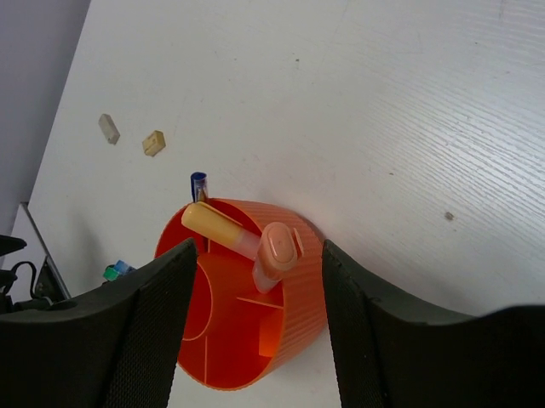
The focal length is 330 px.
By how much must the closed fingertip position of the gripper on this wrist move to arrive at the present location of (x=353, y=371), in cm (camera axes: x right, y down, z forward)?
(2.9, 2.8, -5.8)

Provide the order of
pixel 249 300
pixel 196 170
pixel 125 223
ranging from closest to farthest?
pixel 249 300
pixel 196 170
pixel 125 223

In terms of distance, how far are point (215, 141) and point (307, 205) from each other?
15.0 cm

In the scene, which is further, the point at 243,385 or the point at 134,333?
the point at 243,385

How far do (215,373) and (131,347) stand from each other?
0.671ft

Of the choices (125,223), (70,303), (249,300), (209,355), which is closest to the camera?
(70,303)

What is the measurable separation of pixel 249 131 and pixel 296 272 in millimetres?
192

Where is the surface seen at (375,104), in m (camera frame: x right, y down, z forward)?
(0.088, -0.090, 0.286)

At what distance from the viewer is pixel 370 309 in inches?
3.01

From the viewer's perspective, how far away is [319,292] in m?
0.265

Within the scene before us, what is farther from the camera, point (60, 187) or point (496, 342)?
point (60, 187)

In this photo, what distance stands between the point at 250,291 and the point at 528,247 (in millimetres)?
193

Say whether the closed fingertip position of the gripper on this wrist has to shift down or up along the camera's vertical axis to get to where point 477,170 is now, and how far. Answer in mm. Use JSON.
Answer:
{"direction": "up", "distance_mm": 45}

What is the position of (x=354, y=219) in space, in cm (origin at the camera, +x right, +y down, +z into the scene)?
(7.2, 0.9, 29.2)

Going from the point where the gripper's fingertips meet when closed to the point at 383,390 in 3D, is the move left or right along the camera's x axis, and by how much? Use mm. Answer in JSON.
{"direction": "right", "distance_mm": 29}

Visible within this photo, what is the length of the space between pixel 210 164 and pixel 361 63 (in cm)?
20.2

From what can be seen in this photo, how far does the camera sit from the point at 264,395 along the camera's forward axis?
0.342 meters

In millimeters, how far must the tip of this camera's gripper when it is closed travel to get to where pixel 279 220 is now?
116

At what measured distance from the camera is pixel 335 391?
0.296 metres

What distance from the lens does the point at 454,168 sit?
24.8 cm

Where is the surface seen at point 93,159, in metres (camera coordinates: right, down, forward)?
(-0.313, -0.087, 0.576)

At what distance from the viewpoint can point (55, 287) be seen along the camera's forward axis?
0.634 meters

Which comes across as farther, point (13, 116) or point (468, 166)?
point (13, 116)

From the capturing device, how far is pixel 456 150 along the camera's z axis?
0.247 m

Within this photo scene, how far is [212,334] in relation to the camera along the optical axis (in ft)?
0.785

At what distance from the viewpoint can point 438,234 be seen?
252 millimetres

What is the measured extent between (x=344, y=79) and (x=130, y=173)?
351 mm
